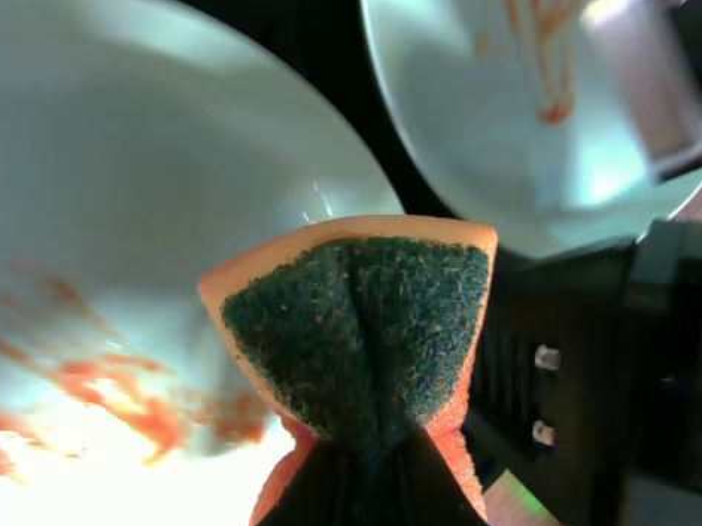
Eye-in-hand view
1. how far is it the spot at pixel <121, 379> to the spot at pixel <529, 32>
I need it in inches. Answer in a sentence.
I'd say 6.6 inches.
2. Which of the spot at pixel <434, 331> and the spot at pixel <140, 163> is at the greater distance from the camera? Answer in a sentence.
That would be the spot at pixel <140, 163>.
3. I want to know how far the spot at pixel <358, 353> is from the spot at pixel <431, 446>. I need it in inches. Tell me briefly.
approx 0.9 inches
